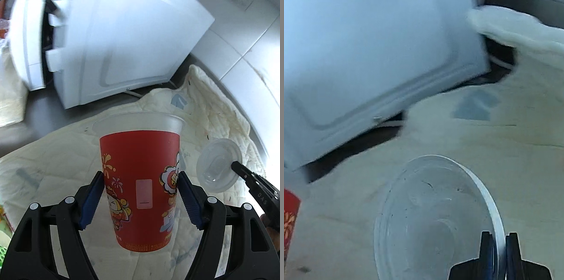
Distance of the surface at <424, 192> from the lens?
Options: 0.103 m | 0.046 m | 0.154 m | 0.069 m
Answer: 0.154 m
what is distance of the surface at <558, 270> to the camera
Options: 0.260 m | 0.706 m | 0.158 m | 0.428 m
Answer: 0.158 m
For this image, determine the depth of the surface at <323, 32>.
Options: 0.572 m | 1.230 m | 0.266 m | 0.124 m
Answer: 0.266 m
How much farther into the scene does the surface at <536, 81> lie than the surface at <500, 164>?
Options: 0.045 m | 0.014 m | 0.008 m | 0.025 m
Answer: 0.045 m
What's the depth to the surface at <429, 248>?
Options: 0.040 m | 0.146 m | 0.076 m
Answer: 0.146 m
From this vantage point, how far off is the surface at <454, 251>?
Options: 0.137 m | 0.280 m
Answer: 0.137 m
Distance of the surface at <558, 270> relative to the surface at <323, 32>?
Options: 0.481 m | 0.295 m
Answer: 0.295 m
